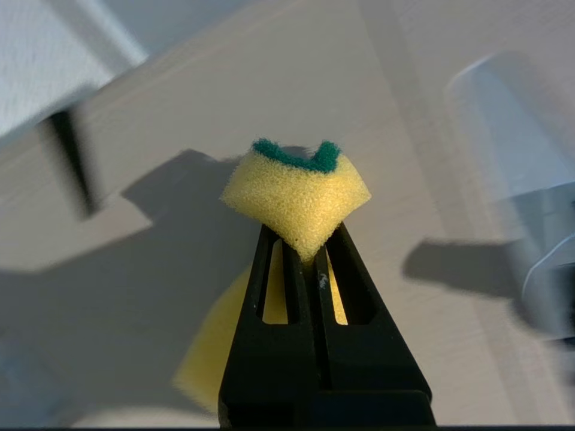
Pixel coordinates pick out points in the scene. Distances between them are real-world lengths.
Query: Tell me the distance between the point at 88,76 and the point at 60,42. Round it. Answer in a sentence.
Result: They're about 4cm apart.
Query: How far is the point at 88,76 from where the picture was taken? Round it. Tell me briefly.
Result: Roughly 38cm from the viewpoint.
Query: Camera-to-point at 108,18 range? Round it. Tell me briefly.
Result: Roughly 36cm from the viewpoint.
Query: How far apart, point to point, are the point at 89,73 and the point at 108,18? Round it. Tell me briefly.
Result: Looks like 6cm.
Query: Tell me the distance from the viewpoint to the point at 89,73. Round it. Tell me briefly.
Result: 38cm.
Query: Looking at this photo, what's the depth of the point at 60,42? Round it. Answer in a sentence.
Result: It's 37cm away.
